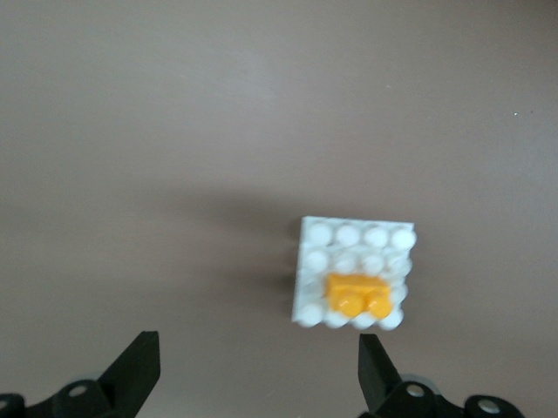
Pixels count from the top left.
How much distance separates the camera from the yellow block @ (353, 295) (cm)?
36 centimeters
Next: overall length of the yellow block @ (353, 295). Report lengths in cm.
7 centimeters
